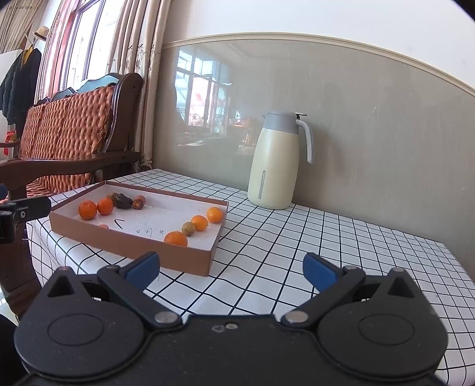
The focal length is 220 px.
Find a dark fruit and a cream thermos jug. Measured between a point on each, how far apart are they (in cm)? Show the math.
Dark fruit: at (123, 201), depth ≈ 46.9 cm
Cream thermos jug: at (274, 160), depth ≈ 57.7 cm
Offset in the image plane ≈ 37.9 cm
Depth offset = 57.7 - 46.9 = 10.8 cm
Total distance = sqrt(offset in the image plane^2 + depth offset^2) = sqrt(37.9^2 + 10.8^2) = 39.4 cm
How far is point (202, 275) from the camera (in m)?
0.32
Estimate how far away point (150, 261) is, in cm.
11.1
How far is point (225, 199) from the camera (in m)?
0.65
